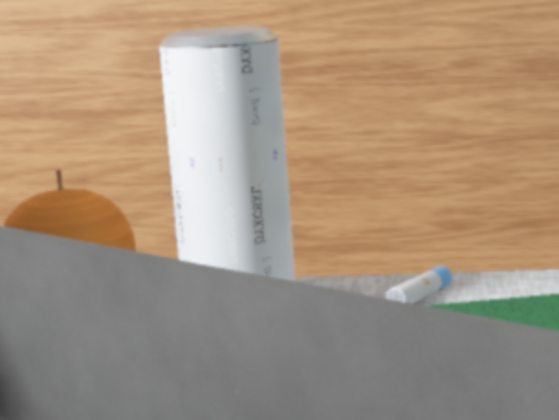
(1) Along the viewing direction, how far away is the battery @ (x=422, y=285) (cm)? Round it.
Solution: 62 cm
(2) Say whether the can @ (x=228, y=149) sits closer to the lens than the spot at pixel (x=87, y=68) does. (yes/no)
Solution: yes
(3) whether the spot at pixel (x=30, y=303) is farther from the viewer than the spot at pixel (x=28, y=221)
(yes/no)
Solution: no
